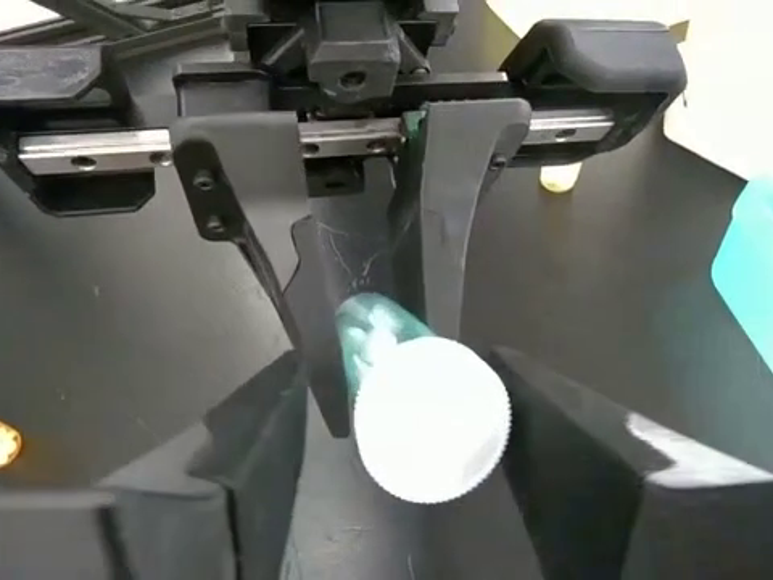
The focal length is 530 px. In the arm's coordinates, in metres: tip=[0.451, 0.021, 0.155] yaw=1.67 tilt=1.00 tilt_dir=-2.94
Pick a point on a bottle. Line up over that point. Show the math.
Bottle: pixel (430, 403)
Where the gripper would land: (432, 530)
Error right in the picture ~ 0.004 m
Error up in the picture ~ -0.018 m, ignoring height (the point only appears above the landing spot because of the viewpoint)
Picture right, in the arm's axes = (cos(yaw), sin(yaw)) = (cos(1.67), sin(1.67)) = (-0.099, 0.995)
Picture up, in the arm's axes = (-sin(yaw), cos(yaw)) = (-0.995, -0.099)
Move = error right * picture right + error up * picture up = 0.004 * (-0.099, 0.995) + (-0.018) * (-0.995, -0.099) = (0.018, 0.006) m
New position = tip + move = (0.451, 0.021) + (0.018, 0.006) = (0.469, 0.027) m
Length of the move = sqrt(0.018**2 + 0.006**2) = 0.019 m
Already lined up (within 0.02 m)? 0.019 < 0.02, so yes
